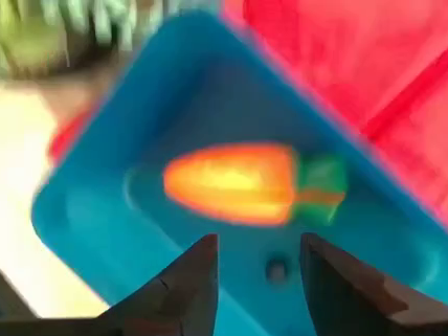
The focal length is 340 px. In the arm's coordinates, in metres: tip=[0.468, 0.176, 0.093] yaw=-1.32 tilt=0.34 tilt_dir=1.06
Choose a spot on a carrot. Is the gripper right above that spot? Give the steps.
Carrot: pixel (236, 183)
Spot straight below the gripper: (282, 213)
Error right in the picture: about -0.021 m
Error up in the picture: about 0.015 m
Picture right, in the arm's axes = (cos(yaw), sin(yaw)) = (cos(-1.32), sin(-1.32)) = (0.248, -0.969)
Picture up, in the arm's axes = (-sin(yaw), cos(yaw)) = (0.969, 0.248)
Move = error right * picture right + error up * picture up = -0.021 * (0.248, -0.969) + 0.015 * (0.969, 0.248) = (0.009, 0.024) m
Goal = tip + move = (0.468, 0.176) + (0.009, 0.024) = (0.477, 0.200) m
Distance to move = sqrt(0.009^2 + 0.024^2) = 0.026 m
Lined up (within 0.02 m)? 0.026 >= 0.02, so no
